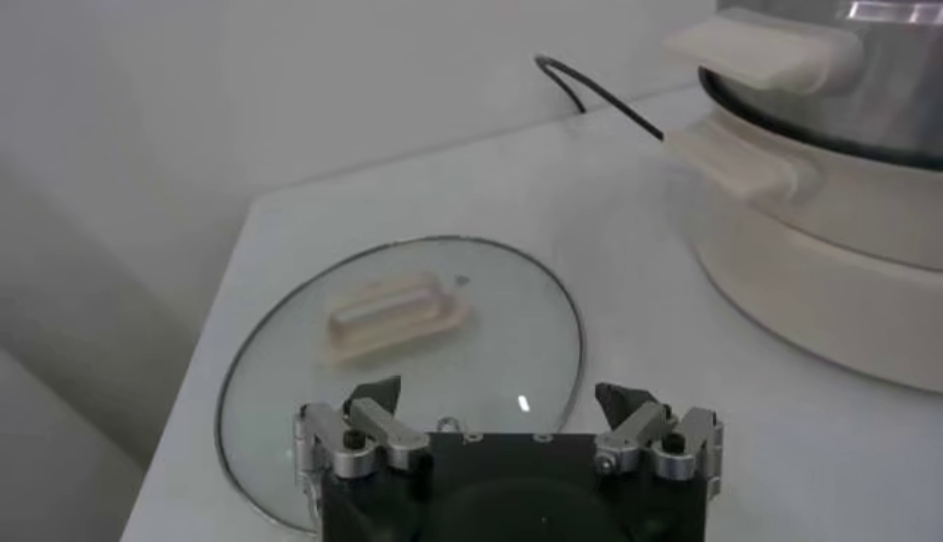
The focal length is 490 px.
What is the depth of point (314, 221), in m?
0.559
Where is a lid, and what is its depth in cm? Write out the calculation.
Pixel: (444, 311)
Edges: (216, 438), (569, 297)
Size in the image = √((569 − 216)² + (438 − 297)²) = 380 px
Real size ≈ 28.2 cm
Depth = focal length × real size / size in the image = 490 × 28.2 / 380 = 36.4 cm
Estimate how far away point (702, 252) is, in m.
0.383
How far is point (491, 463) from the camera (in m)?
0.152
